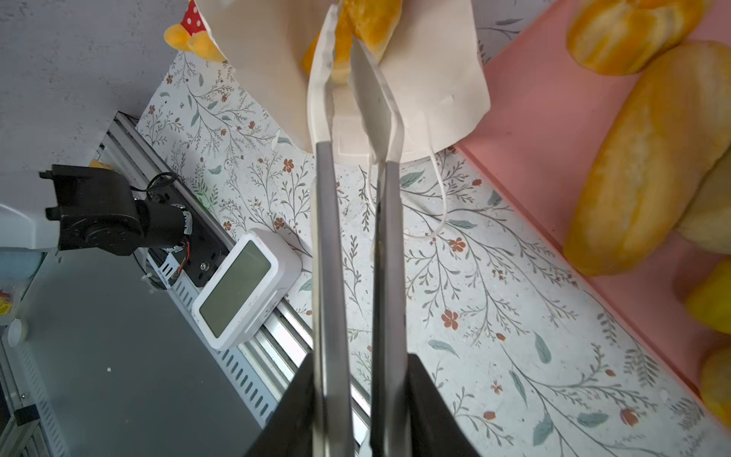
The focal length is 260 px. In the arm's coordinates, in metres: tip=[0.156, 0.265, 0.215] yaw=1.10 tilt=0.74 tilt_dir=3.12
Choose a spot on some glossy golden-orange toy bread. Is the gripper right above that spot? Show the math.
Glossy golden-orange toy bread: at (376, 19)
Going straight down, the gripper lands at: (360, 368)
Error right in the image ~ -0.020 m (measured parallel to the ground, though from here the point appears right of the landing spot)
Error up in the image ~ 0.244 m
Image right, in the arm's axes = (cos(yaw), sin(yaw)) = (cos(1.10), sin(1.10)) = (0.454, 0.891)
Image up, in the arm's axes = (-sin(yaw), cos(yaw)) = (-0.891, 0.454)
Move = error right * image right + error up * image up = -0.020 * (0.454, 0.891) + 0.244 * (-0.891, 0.454) = (-0.226, 0.093) m
New position = tip + move = (0.156, 0.265) + (-0.226, 0.093) = (-0.070, 0.358) m
Length of the move = sqrt((-0.226)**2 + 0.093**2) = 0.244 m
Lined up (within 0.02 m)? 0.244 >= 0.02, so no
